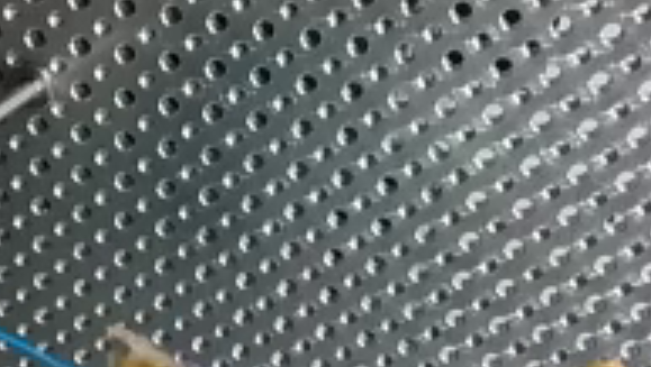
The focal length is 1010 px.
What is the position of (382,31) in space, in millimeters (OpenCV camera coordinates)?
(24, -62, 420)

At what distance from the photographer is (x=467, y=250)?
45.0 centimetres

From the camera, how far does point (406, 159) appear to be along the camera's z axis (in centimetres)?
44.0

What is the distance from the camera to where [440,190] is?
1.466 ft

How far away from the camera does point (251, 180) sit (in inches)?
17.99

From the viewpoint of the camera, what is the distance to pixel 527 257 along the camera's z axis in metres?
0.45

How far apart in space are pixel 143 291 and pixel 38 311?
5.8 cm

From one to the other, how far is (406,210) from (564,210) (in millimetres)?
69

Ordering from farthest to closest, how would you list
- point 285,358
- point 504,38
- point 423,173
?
point 285,358, point 423,173, point 504,38

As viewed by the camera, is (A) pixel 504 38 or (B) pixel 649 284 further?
(B) pixel 649 284

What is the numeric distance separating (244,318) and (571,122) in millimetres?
181

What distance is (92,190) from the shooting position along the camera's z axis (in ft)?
1.55

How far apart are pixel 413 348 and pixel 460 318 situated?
0.03 metres

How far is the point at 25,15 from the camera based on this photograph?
1.464 feet

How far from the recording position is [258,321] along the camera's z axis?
485 mm

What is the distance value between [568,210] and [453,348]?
8.8 centimetres

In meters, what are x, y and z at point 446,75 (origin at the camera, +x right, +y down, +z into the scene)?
(0.050, -0.045, 0.422)

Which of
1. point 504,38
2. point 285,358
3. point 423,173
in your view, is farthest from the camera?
point 285,358

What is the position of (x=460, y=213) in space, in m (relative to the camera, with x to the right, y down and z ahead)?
(0.059, 0.013, 0.445)

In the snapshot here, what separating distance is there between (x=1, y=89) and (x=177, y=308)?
0.13m

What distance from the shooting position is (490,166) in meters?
0.43

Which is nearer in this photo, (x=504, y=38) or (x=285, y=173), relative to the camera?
(x=504, y=38)
